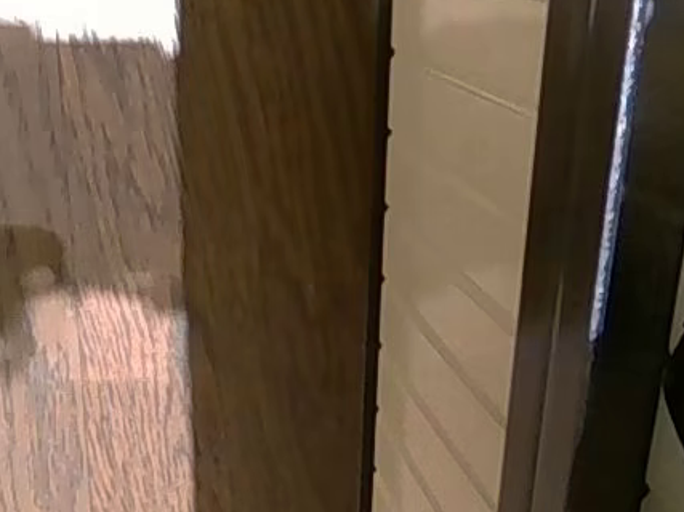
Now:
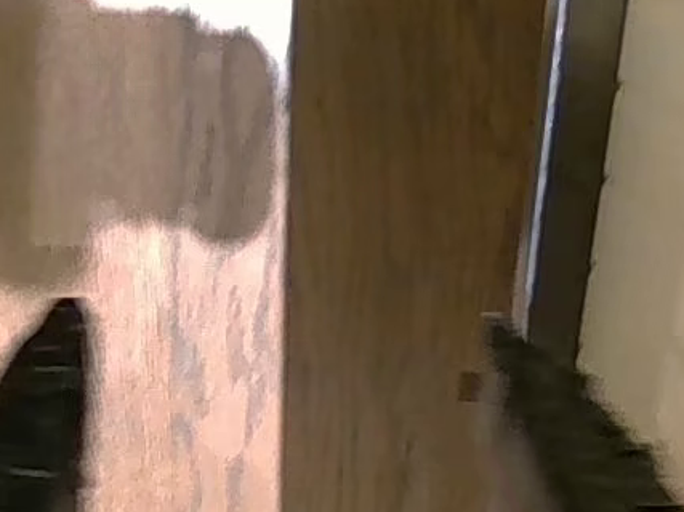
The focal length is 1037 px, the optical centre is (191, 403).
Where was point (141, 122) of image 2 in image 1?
out of view
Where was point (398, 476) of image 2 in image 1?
out of view
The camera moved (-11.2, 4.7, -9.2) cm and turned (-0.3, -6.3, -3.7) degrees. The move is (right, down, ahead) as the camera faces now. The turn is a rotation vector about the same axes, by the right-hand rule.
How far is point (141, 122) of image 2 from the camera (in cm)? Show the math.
Same point in image 1: out of view, so can't triangulate
Depth ≈ 48.9 cm
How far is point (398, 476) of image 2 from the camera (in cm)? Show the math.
Same point in image 1: out of view, so can't triangulate
Depth ≈ 56.6 cm
